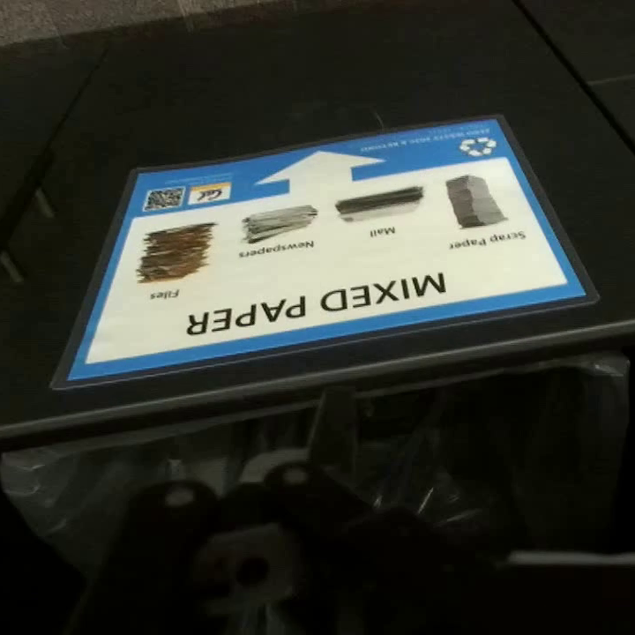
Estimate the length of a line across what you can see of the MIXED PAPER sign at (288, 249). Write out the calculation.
Real span ≈ 28.1 cm
Edge pixels: (97, 280), (542, 208)
Span in the image = √((542 - 97)² + (280 - 208)²) = 451 px
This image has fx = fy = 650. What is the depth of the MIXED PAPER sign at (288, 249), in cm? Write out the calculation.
Depth = focal length · real span / span in the image = 650 · 28.1 / 451 = 40.5 cm
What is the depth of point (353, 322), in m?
0.350
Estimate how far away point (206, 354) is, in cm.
34.4
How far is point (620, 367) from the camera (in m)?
0.371
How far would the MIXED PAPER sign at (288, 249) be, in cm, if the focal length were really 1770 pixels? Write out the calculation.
Depth = focal length · real span / span in the image = 1770 · 28.1 / 451 = 110.3 cm
